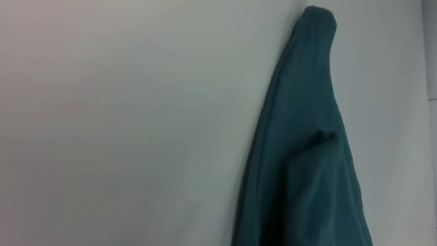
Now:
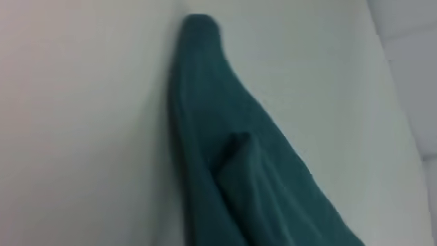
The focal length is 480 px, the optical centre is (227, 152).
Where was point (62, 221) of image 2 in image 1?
[188, 149]
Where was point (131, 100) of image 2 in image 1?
[254, 62]
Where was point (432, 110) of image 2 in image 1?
out of view
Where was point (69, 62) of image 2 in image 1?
[221, 6]
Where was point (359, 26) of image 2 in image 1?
[415, 78]
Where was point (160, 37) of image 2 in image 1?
[284, 16]
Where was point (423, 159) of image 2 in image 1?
out of view
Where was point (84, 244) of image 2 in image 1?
[199, 178]
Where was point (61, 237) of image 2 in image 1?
[185, 163]
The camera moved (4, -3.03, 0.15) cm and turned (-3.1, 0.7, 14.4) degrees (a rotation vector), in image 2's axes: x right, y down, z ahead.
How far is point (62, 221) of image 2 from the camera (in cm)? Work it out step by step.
In image 1: (188, 149)
Lens distortion: small
Corrected for the turn = (188, 149) rotated by (3.1, -0.7, -14.4) degrees = (179, 134)
Parallax in x = 179 − 62 = 117 px
Pixels from centre = 179 − 227 = -48 px
Depth = (focal length × move right − pixels from centre × move ahead) / parallax = (480 × 4 − (-48) × 0.15) / 117 = (1920 − (-7.2)) / 117 = 1927.2 / 117 = 16.5 cm
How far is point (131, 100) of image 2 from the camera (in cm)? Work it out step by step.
In image 1: (254, 62)
Lens distortion: small
Corrected for the turn = (254, 62) rotated by (3.1, -0.7, -14.4) degrees = (222, 32)
Parallax in x = 222 − 131 = 91 px
Pixels from centre = 222 − 227 = -5 px
Depth = (focal length × move right − pixels from centre × move ahead) / parallax = (480 × 4 − (-5) × 0.15) / 91 = (1920 − (-0.75)) / 91 = 1920.75 / 91 = 21.1 cm
